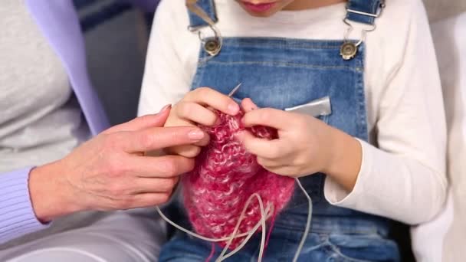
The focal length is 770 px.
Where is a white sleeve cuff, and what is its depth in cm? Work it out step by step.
Pixel: (341, 192)
Edges: (333, 204), (370, 154)
Span in pixels = sqrt((370 - 333)^2 + (204 - 154)^2) = 62 px
Actual span ≈ 7.0 cm
Depth = focal length * actual span / span in pixels = 770 * 7.0 / 62 = 86.9 cm
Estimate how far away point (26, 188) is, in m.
0.878
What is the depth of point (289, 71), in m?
0.906
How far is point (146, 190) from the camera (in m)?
0.817
